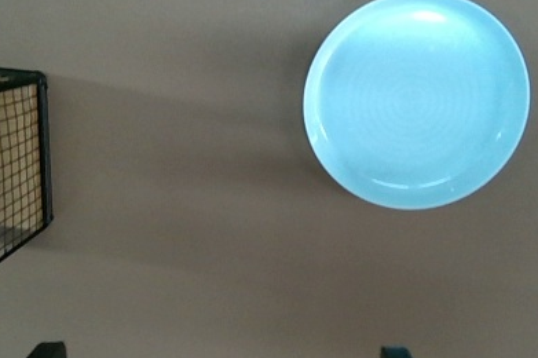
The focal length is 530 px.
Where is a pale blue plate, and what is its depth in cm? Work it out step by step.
Position in the image: (417, 94)
Endpoints: (304, 99), (529, 99)
Size in the image = 529 - 304 = 225 px
Actual size: about 18.3 cm
Depth = focal length * actual size / size in the image = 530 * 18.3 / 225 = 43.1 cm
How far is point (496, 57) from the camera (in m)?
0.43
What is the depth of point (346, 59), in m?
0.45
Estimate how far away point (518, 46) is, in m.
0.43
